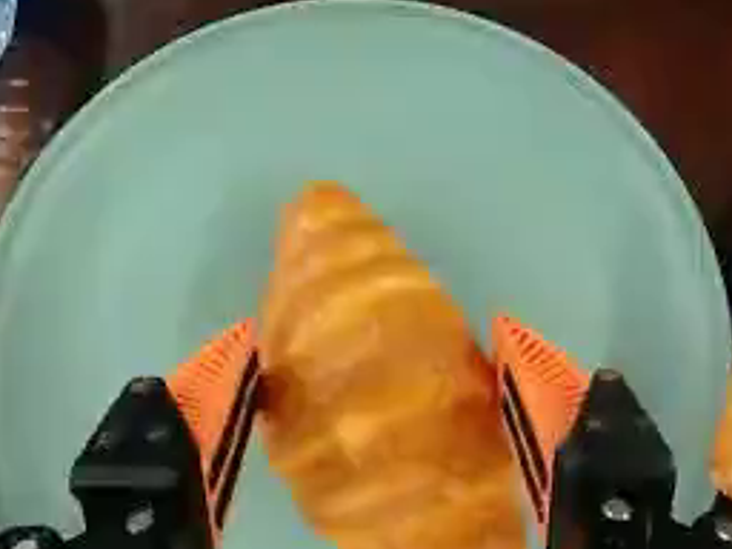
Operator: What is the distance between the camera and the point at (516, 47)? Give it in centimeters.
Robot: 26.0 cm.
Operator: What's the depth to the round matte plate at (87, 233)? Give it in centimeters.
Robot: 25.1 cm.
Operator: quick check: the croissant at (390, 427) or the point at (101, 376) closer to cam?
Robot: The croissant at (390, 427).
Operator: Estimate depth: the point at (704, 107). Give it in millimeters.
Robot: 269 mm.
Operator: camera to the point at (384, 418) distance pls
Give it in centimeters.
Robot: 17.9 cm.
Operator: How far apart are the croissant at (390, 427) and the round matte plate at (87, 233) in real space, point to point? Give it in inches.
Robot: 5.5 in.
